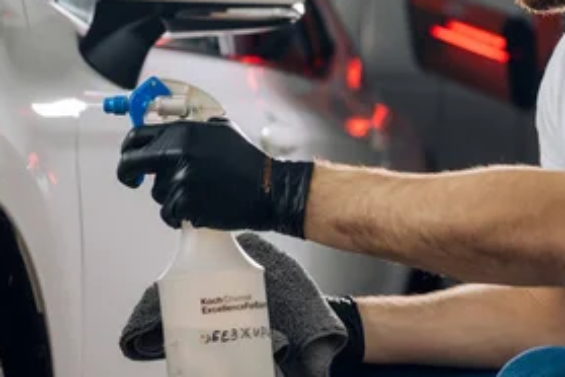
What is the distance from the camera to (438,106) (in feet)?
26.0

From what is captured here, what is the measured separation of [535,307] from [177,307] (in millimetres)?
516

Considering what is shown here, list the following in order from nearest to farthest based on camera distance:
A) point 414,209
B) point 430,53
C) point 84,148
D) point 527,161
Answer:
point 414,209 → point 84,148 → point 430,53 → point 527,161

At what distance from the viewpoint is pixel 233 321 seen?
1.67 m

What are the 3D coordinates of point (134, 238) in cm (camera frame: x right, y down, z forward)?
(-17, 6, 204)

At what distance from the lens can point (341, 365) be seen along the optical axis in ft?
6.32

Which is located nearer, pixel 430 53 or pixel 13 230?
pixel 13 230

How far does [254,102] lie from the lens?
2.51 metres

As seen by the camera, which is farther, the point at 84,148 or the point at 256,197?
the point at 84,148

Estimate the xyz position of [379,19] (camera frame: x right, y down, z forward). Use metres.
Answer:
(0.44, -0.77, 7.87)

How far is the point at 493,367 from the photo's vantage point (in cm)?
197

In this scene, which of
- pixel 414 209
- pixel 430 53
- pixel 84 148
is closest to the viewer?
pixel 414 209

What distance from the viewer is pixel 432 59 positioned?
6.22 m

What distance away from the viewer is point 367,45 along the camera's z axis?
7875 mm

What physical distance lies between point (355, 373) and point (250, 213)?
0.41 m

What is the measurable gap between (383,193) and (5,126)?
40cm

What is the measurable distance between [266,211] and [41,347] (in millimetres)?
361

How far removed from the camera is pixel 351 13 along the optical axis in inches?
309

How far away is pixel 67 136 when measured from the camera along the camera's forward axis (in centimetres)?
189

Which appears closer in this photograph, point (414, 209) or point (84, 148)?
point (414, 209)

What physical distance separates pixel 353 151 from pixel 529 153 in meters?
4.94

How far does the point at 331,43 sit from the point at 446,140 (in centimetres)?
484

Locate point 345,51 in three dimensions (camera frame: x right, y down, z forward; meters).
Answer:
(0.12, -0.25, 3.18)
